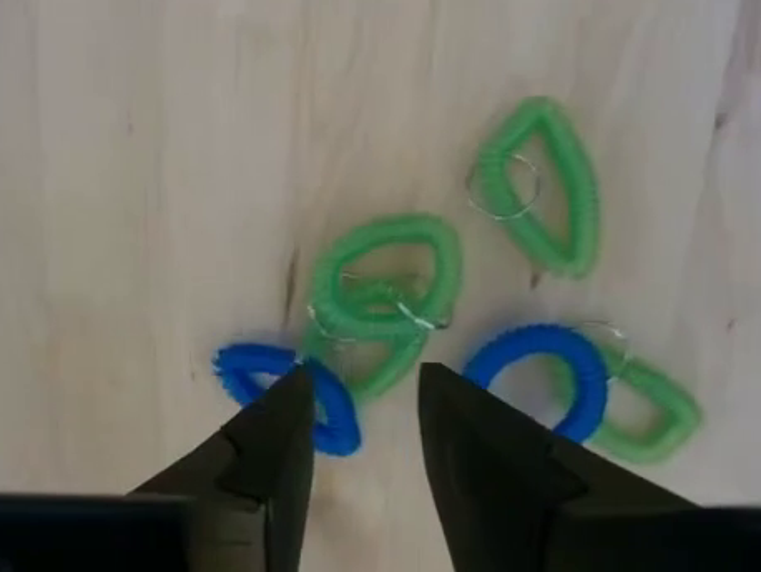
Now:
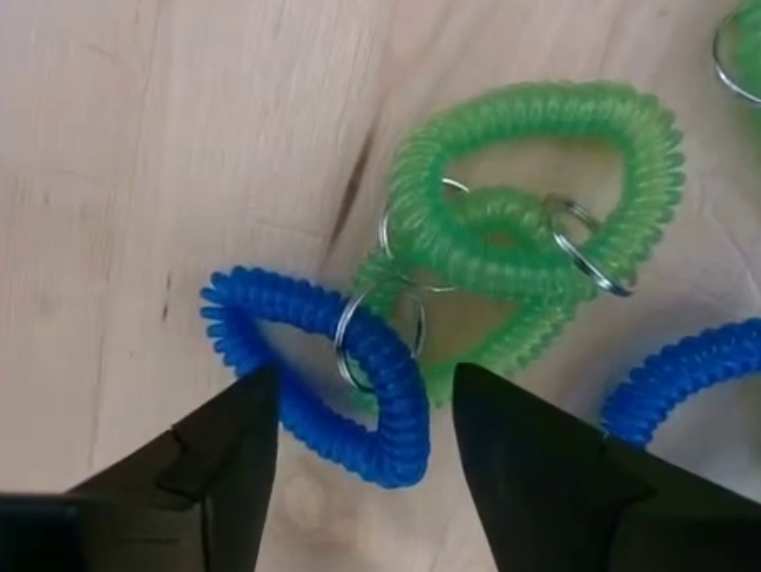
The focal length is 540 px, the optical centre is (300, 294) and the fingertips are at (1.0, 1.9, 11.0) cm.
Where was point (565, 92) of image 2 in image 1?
[397, 221]
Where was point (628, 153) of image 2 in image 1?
[436, 247]
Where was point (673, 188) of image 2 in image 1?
[459, 266]
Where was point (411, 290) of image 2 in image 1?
[332, 343]
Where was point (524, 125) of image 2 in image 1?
[378, 240]
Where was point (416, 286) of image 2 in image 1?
[335, 340]
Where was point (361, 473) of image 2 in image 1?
[325, 450]
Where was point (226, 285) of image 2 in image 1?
[226, 355]
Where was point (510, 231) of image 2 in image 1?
[382, 300]
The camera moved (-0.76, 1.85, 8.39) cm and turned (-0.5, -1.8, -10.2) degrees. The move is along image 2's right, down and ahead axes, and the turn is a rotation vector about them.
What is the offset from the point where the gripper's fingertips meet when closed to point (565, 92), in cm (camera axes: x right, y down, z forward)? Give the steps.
Match in image 1: (397, 221)
Lens distortion: small
Corrected for the turn = (397, 221) rotated by (0.5, 1.8, 10.2) degrees = (427, 236)
Shift in y = 236 - 92 = 144 px
Pixels from centre = 236 - 294 = -58 px
Depth = (focal length * move down - pixels from centre * move ahead) / shift = (540 * 1.85 - (-58) * 8.39) / 144 = (999 - (-486.62)) / 144 = 1485.62 / 144 = 10.3 cm
Right of the camera = (x - centre x) * depth / focal length = (565 - 300) * 10.3 / 540 = 5.1 cm
Down from the camera = (y - centre y) * depth / focal length = (92 - 294) * 10.3 / 540 = -3.9 cm
Offset = (right, down, depth) - fingertips = (5.1, -3.9, 10.3) - (1.0, 1.9, 11.0) = (4.1, -5.8, -0.7) cm
Between the fingers? no
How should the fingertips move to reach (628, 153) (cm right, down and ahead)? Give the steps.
Match in image 1: (436, 247)
Lens distortion: small
Corrected for the turn = (436, 247) rotated by (0.5, 1.8, 10.2) degrees = (461, 268)
Shift in x = 461 - 628 = -167 px
Pixels from centre = 461 - 300 = 161 px
Depth = (focal length * move right - pixels from centre * move ahead) / shift = (540 * (-0.76) - 161 * 8.39) / (-167) = (-410.4 - 1350.79) / (-167) = -1761.19 / (-167) = 10.5 cm
Right of the camera = (x - centre x) * depth / focal length = (628 - 300) * 10.5 / 540 = 6.4 cm
Down from the camera = (y - centre y) * depth / focal length = (153 - 294) * 10.5 / 540 = -2.7 cm
Offset = (right, down, depth) - fingertips = (6.4, -2.7, 10.5) - (1.0, 1.9, 11.0) = (5.4, -4.6, -0.5) cm
Between the fingers? no
